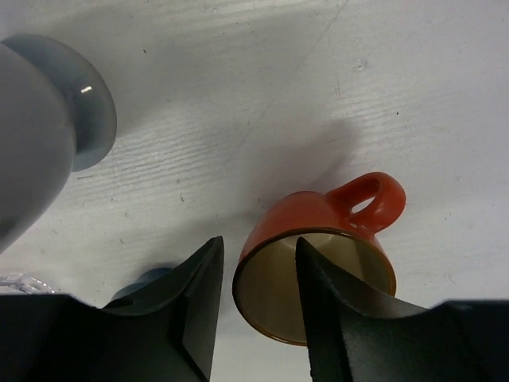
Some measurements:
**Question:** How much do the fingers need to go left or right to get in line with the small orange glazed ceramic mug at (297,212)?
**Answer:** 0.017 metres to the right

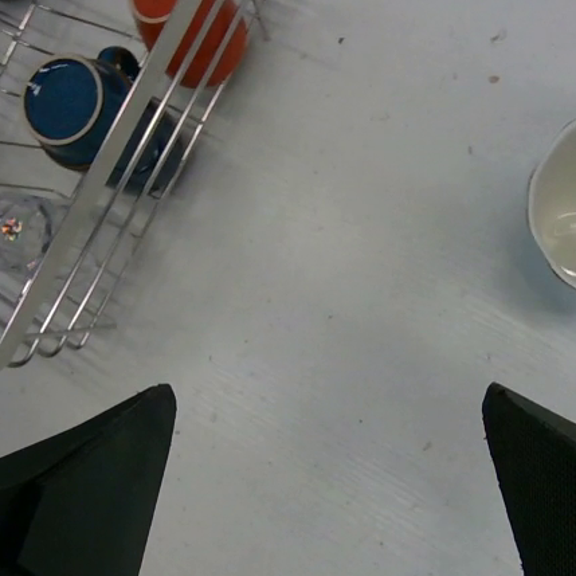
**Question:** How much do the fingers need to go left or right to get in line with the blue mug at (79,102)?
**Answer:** 0.130 metres to the left

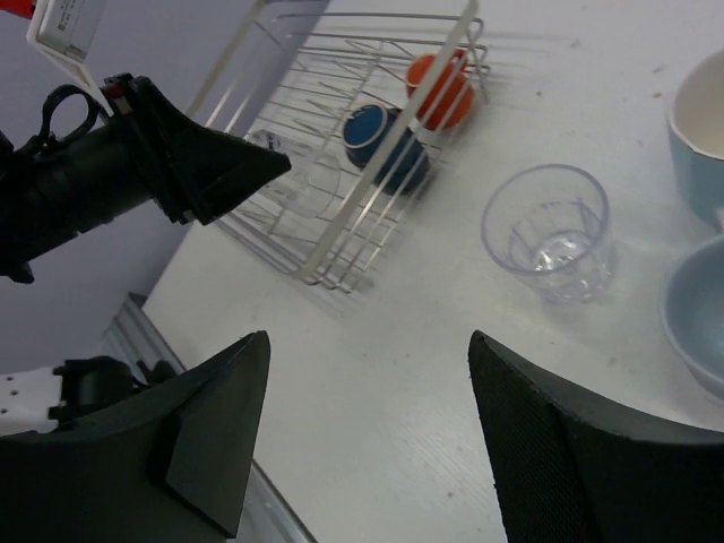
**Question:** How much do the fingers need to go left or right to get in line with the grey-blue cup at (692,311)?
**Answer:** 0.185 metres to the right

